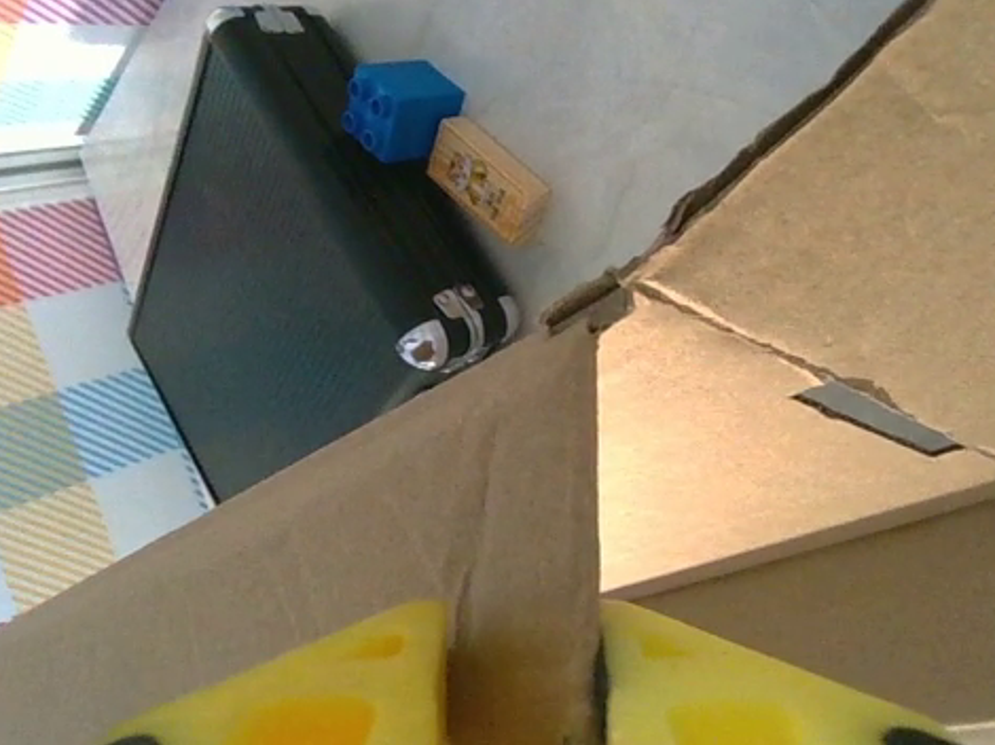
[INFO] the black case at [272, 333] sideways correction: 12.3cm left
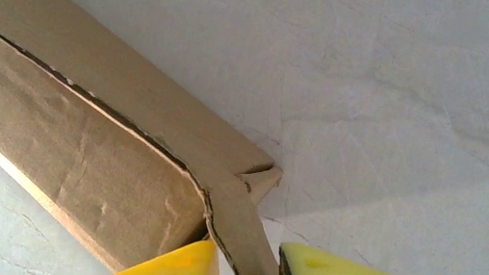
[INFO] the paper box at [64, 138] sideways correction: 6.6cm left
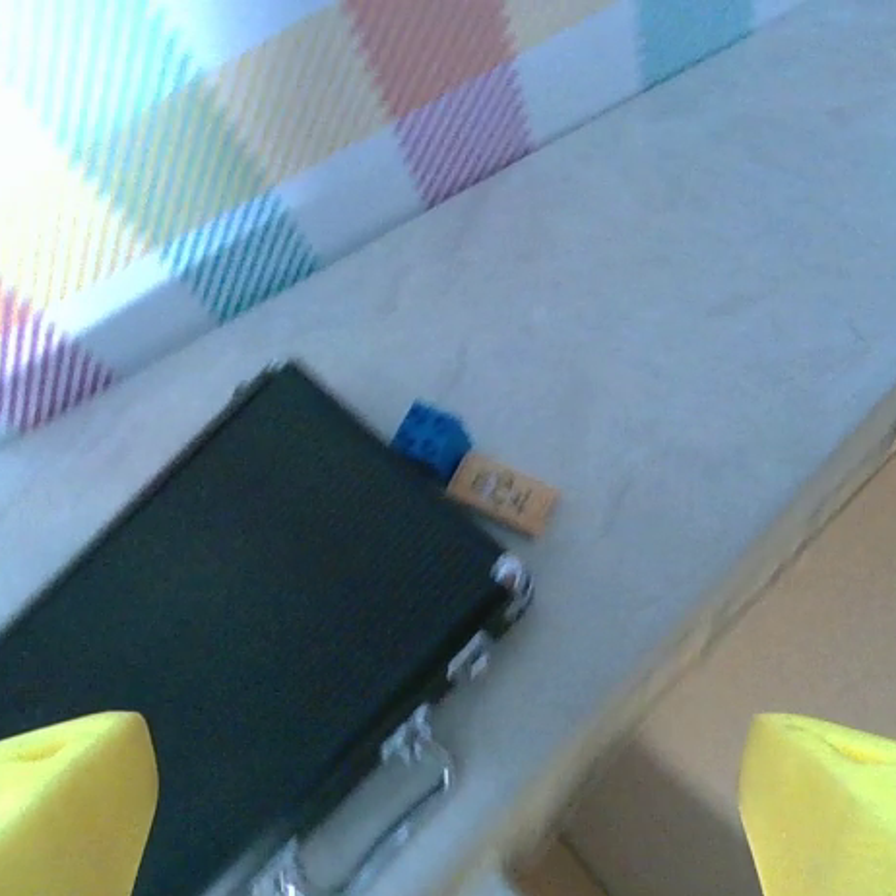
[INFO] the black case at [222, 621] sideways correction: 11.6cm left
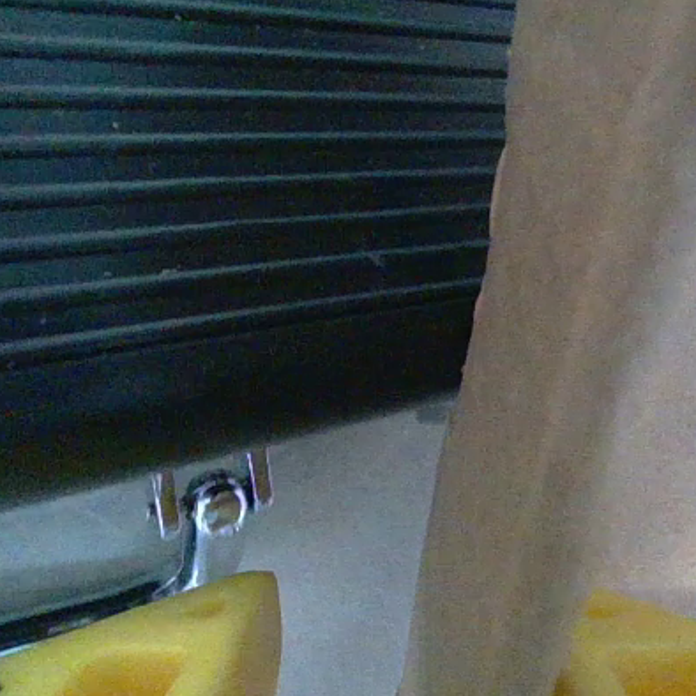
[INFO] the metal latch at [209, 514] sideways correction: 3.0cm left
